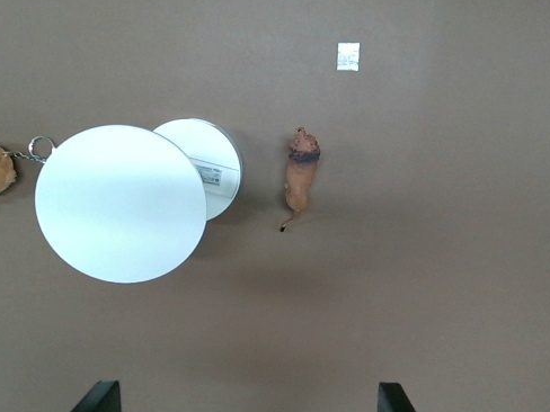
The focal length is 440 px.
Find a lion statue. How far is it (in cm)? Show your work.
Position in the image: (302, 177)
Edges: (285, 177), (312, 182)
Apparent span = √((312 - 285)² + (182 - 177)²) = 27 px
Actual span ≈ 3.1 cm
Distance from the camera = focal length · actual span / apparent span = 440 · 3.1 / 27 = 50.5 cm
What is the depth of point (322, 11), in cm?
47.8
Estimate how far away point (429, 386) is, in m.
0.602
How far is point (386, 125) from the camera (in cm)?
51.0
